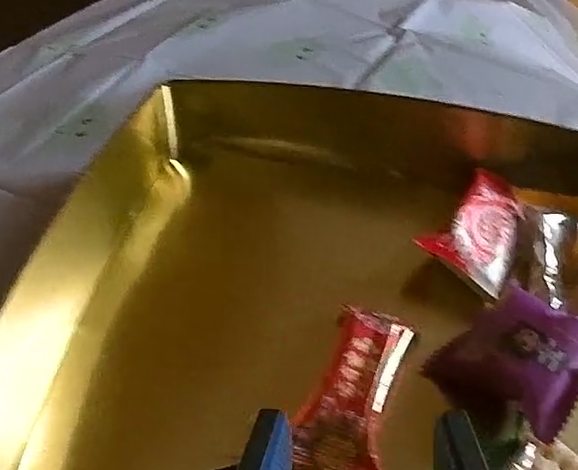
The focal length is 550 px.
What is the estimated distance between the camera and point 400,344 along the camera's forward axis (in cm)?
20.8

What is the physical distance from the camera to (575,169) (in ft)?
0.955

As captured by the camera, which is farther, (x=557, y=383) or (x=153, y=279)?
(x=153, y=279)

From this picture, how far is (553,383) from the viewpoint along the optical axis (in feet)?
0.580

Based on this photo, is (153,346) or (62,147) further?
(62,147)

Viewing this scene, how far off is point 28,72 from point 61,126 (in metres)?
0.110

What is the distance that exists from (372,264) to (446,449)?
0.166 metres

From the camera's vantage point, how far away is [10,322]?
17.7 centimetres

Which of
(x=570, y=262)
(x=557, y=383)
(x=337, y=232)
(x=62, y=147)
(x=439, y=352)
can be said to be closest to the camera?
(x=557, y=383)

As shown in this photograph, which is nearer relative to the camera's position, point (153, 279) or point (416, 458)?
point (416, 458)

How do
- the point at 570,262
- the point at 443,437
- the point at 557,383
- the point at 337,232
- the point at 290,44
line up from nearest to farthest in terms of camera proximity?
the point at 443,437 < the point at 557,383 < the point at 570,262 < the point at 337,232 < the point at 290,44

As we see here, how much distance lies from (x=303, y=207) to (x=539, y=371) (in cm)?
15.6

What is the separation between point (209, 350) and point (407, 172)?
16.1 centimetres

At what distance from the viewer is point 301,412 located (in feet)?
0.630

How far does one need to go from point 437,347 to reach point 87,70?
0.350 m

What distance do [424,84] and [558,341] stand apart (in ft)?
0.930

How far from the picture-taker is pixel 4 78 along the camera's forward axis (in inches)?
16.33

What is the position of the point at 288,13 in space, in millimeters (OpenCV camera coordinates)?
(-5, -206, 489)

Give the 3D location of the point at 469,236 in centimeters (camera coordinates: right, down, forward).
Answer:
(8.4, 0.0, 24.9)

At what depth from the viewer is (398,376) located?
0.218 meters

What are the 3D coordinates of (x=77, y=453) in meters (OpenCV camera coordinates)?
(-0.082, 0.080, 0.187)

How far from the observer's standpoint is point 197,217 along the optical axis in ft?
0.946

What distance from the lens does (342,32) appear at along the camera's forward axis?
0.477 meters
